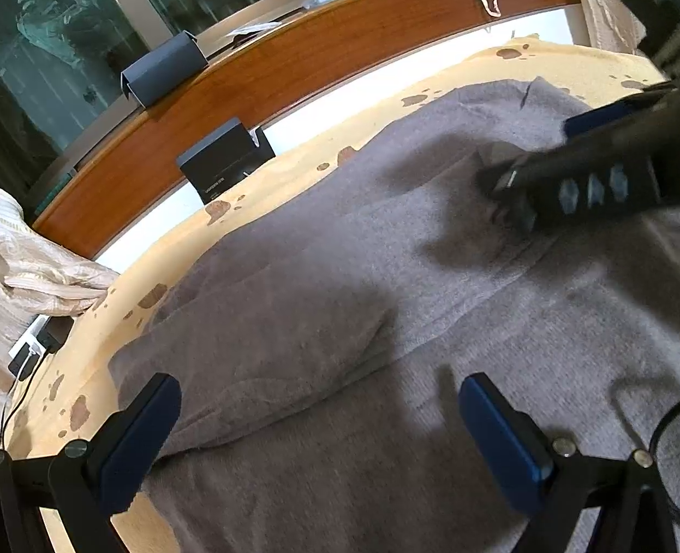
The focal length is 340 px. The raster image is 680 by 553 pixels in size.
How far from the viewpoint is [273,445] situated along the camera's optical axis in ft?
0.46

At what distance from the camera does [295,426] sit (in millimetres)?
143

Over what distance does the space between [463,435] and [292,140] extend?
1.400ft

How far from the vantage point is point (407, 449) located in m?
0.12

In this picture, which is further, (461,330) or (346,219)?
(346,219)

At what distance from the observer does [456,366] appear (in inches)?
5.25

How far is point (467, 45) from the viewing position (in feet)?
1.40

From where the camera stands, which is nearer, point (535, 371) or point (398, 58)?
point (535, 371)

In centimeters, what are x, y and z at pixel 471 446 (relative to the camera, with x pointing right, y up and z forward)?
(5.0, -6.3, 10.8)

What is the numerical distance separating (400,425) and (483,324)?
0.189ft

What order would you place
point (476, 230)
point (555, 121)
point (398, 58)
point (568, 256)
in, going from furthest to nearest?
1. point (398, 58)
2. point (555, 121)
3. point (476, 230)
4. point (568, 256)

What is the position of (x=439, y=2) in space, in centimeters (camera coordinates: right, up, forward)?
(16.1, 41.8, 37.0)

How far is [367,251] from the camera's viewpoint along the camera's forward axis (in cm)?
19.6

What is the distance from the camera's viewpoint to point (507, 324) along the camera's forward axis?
0.14 metres

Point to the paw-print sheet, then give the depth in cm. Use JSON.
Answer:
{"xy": [463, 71], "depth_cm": 40.1}

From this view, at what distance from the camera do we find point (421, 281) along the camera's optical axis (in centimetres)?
16.3

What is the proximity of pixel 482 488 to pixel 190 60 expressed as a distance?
18.33 inches

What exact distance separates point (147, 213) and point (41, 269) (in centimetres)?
19.5
